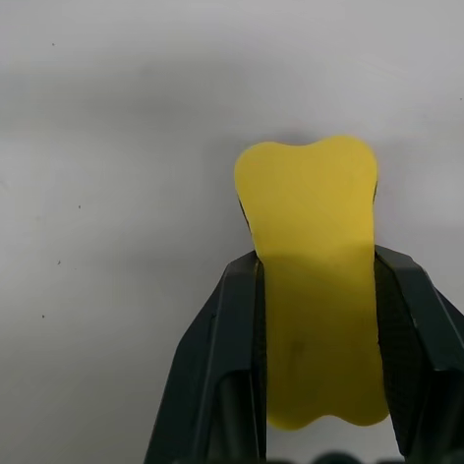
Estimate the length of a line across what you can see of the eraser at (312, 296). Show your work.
Physical size ≈ 6.2 cm
Edge pixels: (304, 145), (319, 417)
Size in the image = √((319 − 304)² + (417 − 145)²) = 272 px
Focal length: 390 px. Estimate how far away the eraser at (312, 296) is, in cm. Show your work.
Depth = focal length × physical size ÷ size in the image = 390 × 6.2 ÷ 272 = 8.9 cm
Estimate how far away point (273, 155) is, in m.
0.093
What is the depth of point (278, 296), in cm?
8.7
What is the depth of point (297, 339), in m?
0.086
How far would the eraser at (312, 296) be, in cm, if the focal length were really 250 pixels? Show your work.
Depth = focal length × physical size ÷ size in the image = 250 × 6.2 ÷ 272 = 5.7 cm
